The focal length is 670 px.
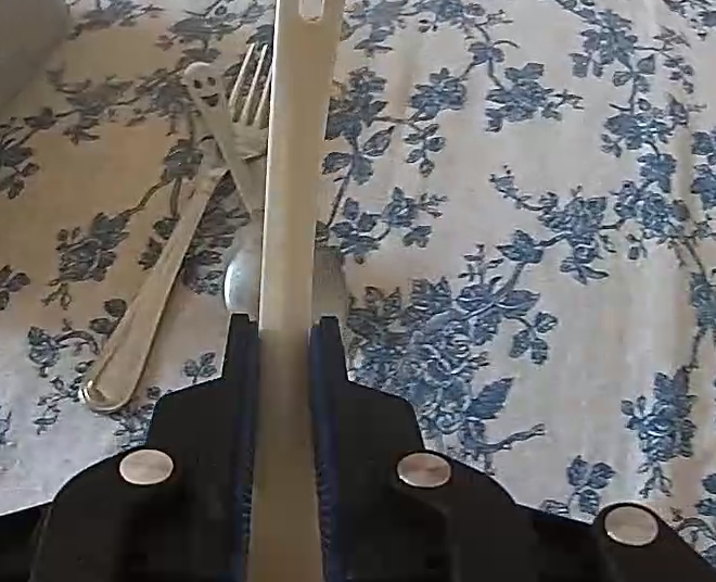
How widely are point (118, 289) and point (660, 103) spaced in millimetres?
268

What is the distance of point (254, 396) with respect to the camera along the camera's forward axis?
3.94 inches

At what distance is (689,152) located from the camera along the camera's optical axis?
28.8 centimetres

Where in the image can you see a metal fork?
(156, 288)

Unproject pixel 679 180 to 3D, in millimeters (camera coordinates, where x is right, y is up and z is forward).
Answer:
(148, 44, 278)

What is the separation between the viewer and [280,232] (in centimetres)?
13.2

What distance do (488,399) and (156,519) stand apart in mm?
168

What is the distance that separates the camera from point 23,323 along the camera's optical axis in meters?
0.237

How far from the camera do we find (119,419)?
0.220 metres

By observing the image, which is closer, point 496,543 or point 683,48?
point 496,543

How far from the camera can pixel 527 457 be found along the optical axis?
0.712 feet

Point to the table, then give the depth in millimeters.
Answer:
(667, 149), 288 millimeters

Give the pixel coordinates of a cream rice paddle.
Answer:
(298,138)

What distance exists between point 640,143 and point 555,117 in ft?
0.142

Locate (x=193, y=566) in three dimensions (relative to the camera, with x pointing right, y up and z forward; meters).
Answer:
(-0.018, -0.032, 0.070)

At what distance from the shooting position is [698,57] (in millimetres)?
326

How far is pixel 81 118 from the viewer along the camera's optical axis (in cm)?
29.4

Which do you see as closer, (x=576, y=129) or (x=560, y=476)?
(x=560, y=476)

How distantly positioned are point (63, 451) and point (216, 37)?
22.2 centimetres

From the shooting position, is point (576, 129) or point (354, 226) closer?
point (354, 226)

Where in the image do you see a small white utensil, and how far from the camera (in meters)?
[206, 95], 0.296 meters
